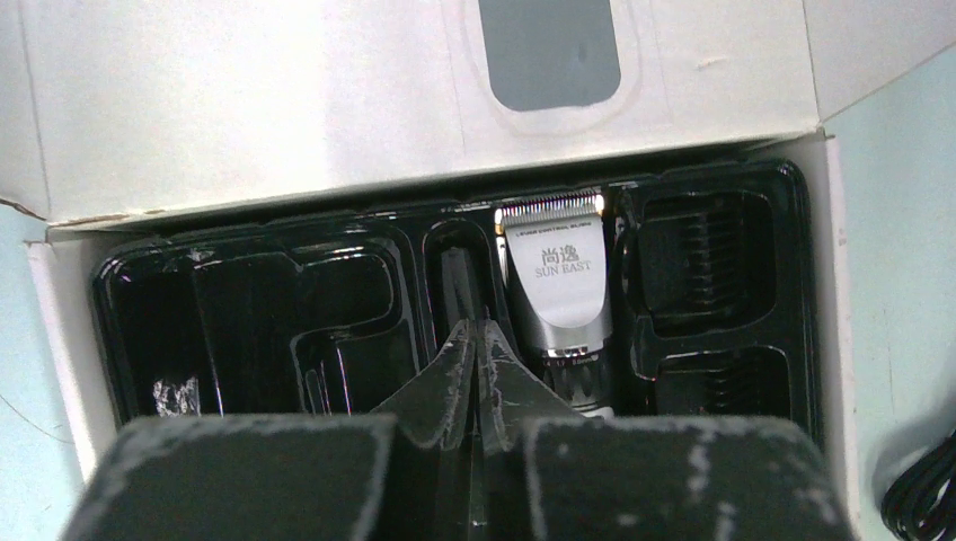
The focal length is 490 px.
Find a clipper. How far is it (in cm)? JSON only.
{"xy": [549, 230], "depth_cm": 18.4}
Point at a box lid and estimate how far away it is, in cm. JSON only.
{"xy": [187, 106], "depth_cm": 15.1}
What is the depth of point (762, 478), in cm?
3.1
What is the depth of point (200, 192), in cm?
15.1
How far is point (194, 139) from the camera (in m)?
0.151
